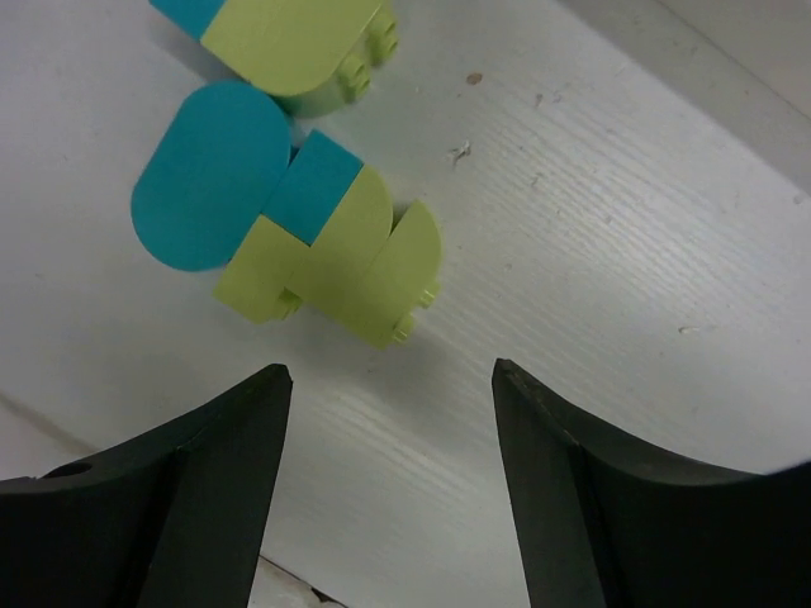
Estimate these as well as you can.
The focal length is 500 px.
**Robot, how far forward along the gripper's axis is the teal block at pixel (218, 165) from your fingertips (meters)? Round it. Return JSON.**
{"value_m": 0.05}

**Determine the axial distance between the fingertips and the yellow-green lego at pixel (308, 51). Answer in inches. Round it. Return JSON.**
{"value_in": 3}

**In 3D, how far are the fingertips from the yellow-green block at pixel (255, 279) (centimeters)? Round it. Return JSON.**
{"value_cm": 5}

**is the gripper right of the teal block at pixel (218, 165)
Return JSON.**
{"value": true}

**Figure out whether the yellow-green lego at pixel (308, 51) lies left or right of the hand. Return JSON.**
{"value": "left"}

